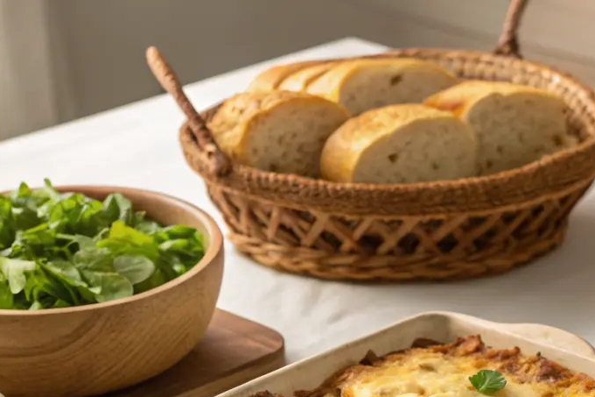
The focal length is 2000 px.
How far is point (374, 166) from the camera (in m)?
1.457
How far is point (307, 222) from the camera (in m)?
1.441
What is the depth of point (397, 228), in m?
1.425
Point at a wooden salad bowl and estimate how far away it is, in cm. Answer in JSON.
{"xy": [59, 333], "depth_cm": 123.0}
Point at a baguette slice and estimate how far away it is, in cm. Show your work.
Pixel: (400, 146)
Opposite edges: (320, 154), (476, 142)
Apparent size = √((476 − 320)² + (154 − 142)²) = 156 px
True size ≈ 11.5 cm
Depth = focal length × true size / apparent size = 2000 × 11.5 / 156 = 147.4 cm
